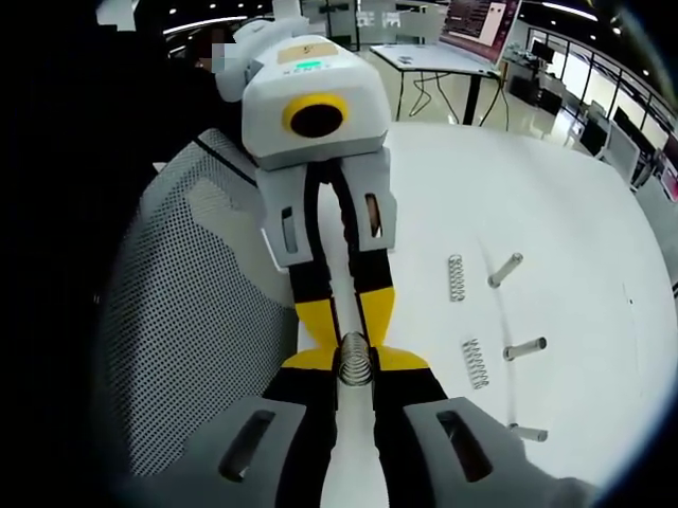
Seen from the camera, the spot at (458, 268) lies at a depth of 8.9 inches.
Measured from the camera, the spot at (257, 107) is 2.7 inches away.
The spot at (484, 89) appears at a camera distance of 101.4 inches.
Depth comparison of the spot at (381, 368) and the spot at (461, 296): the farther is the spot at (461, 296).
The camera is separated from the spot at (212, 377) by 5.5 inches.
The z-distance from the camera to the spot at (337, 131) is 3.7 inches.
